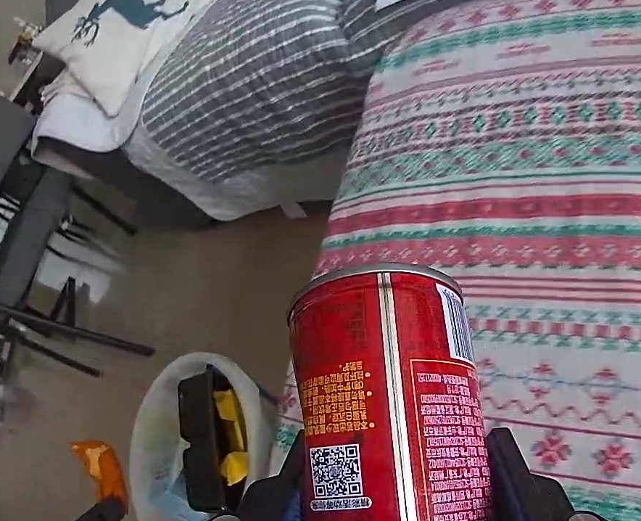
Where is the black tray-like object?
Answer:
It is in the white bin on the floor.
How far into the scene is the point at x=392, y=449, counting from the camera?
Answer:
8.3cm
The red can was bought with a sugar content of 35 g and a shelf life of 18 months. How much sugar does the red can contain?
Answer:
The red can contains 35 g of sugar.
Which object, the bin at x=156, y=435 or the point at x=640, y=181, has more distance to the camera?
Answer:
The bin at x=156, y=435
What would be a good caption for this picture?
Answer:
Gripper holding a red can in a bedroom
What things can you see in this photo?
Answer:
Red can, patterned cloth, bed, pillow, chair, waste bin, orange item
